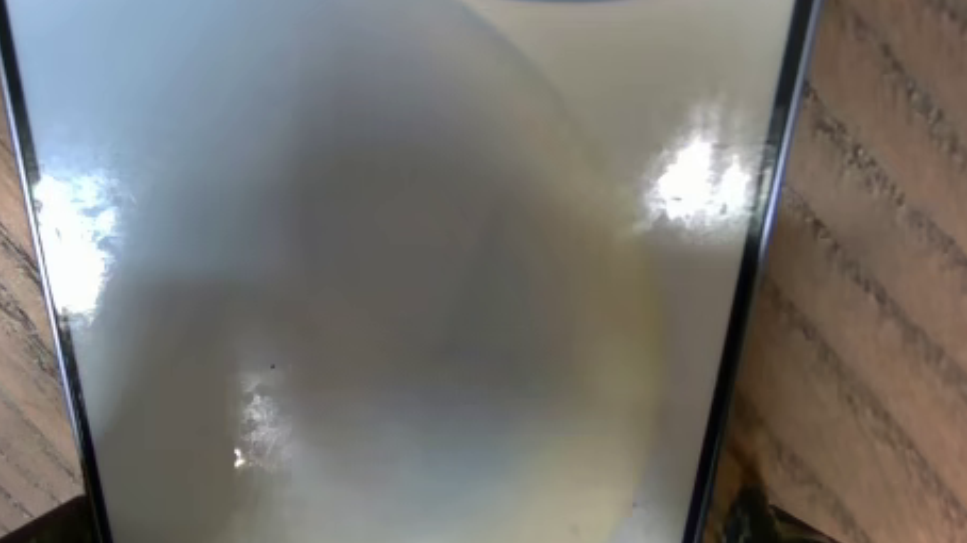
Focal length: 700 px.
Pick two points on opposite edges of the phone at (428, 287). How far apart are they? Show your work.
Physical span ≈ 8.3 cm
Edge pixels: (45, 287), (752, 287)
Span in the image = 752 − 45 = 707 px
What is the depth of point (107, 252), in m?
0.08
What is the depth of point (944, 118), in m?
0.07
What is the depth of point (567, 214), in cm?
7.6
